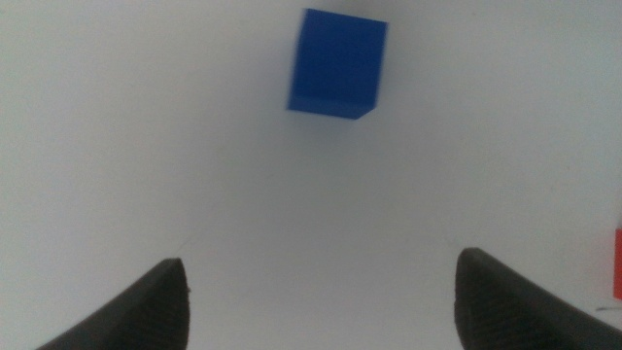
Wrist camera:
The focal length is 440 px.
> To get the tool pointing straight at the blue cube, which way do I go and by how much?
1.0 cm right; 4.3 cm up.
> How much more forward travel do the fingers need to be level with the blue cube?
14.9 cm.
